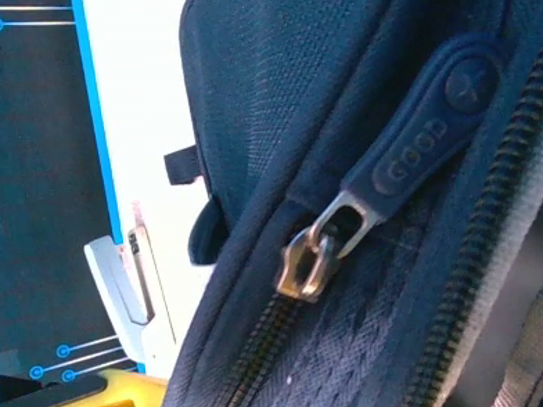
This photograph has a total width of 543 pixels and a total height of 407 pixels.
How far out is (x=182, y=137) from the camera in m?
0.481

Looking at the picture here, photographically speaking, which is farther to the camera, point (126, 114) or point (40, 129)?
point (40, 129)

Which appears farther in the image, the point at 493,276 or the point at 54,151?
the point at 54,151

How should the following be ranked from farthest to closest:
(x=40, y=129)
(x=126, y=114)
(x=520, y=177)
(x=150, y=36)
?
(x=40, y=129)
(x=126, y=114)
(x=150, y=36)
(x=520, y=177)

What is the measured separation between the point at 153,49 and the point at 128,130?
123mm

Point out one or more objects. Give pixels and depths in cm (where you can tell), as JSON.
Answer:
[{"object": "metal slider", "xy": [309, 259], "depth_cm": 9.5}, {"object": "backpack", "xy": [367, 24]}]

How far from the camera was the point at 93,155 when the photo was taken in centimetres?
73.3

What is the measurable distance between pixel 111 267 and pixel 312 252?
51.9 cm

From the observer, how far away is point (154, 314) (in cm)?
59.4

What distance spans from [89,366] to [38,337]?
0.084 metres

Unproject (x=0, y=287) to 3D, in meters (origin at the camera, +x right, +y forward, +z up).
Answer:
(-0.346, 0.675, -0.107)

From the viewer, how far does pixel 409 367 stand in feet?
0.264

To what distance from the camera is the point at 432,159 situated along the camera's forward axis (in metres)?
0.089

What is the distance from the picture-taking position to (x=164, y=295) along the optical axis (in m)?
0.593

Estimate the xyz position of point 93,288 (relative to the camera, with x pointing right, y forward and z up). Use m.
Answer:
(-0.247, 0.739, -0.118)

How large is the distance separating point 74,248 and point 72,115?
17.6cm

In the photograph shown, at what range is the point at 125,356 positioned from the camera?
767 millimetres

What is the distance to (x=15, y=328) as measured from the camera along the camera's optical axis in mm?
686
